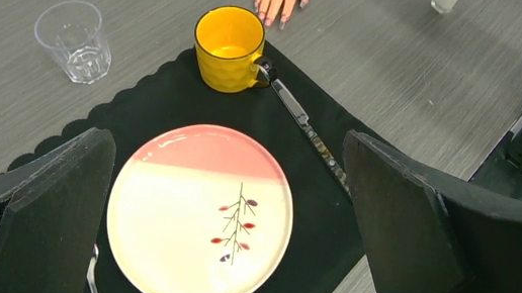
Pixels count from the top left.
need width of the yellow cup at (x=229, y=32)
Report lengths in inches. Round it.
3 in

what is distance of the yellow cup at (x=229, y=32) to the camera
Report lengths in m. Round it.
0.55 m

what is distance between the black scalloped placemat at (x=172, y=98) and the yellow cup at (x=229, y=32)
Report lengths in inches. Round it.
5 in

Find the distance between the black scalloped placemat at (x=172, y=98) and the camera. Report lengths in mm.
537 mm

